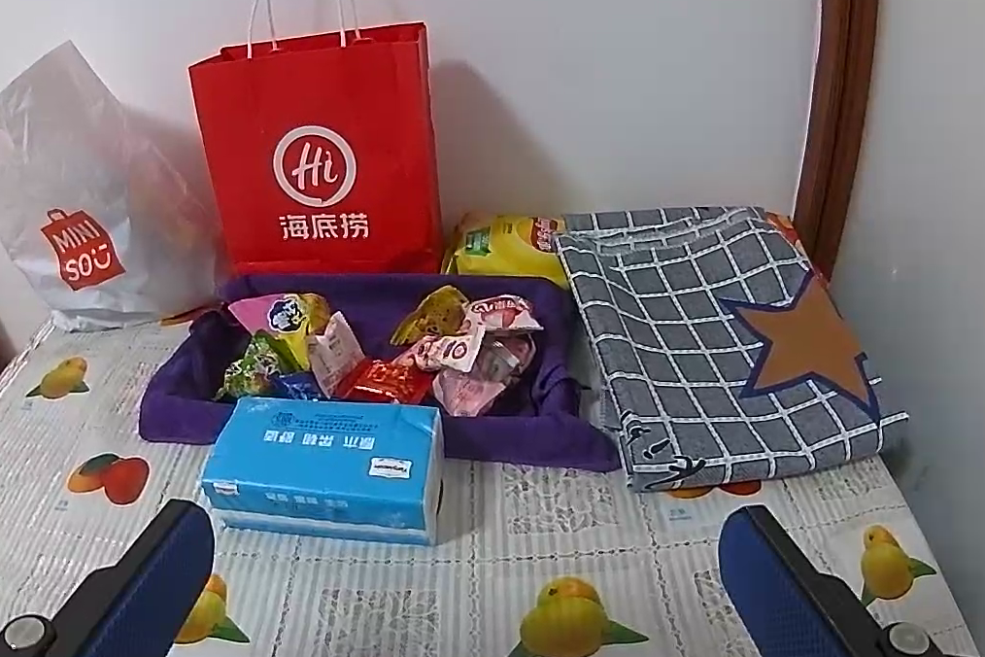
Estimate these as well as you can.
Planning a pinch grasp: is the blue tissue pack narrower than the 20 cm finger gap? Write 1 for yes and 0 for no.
1
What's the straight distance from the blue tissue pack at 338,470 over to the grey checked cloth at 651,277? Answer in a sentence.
The real-world distance between the blue tissue pack at 338,470 and the grey checked cloth at 651,277 is approximately 37.3 cm.
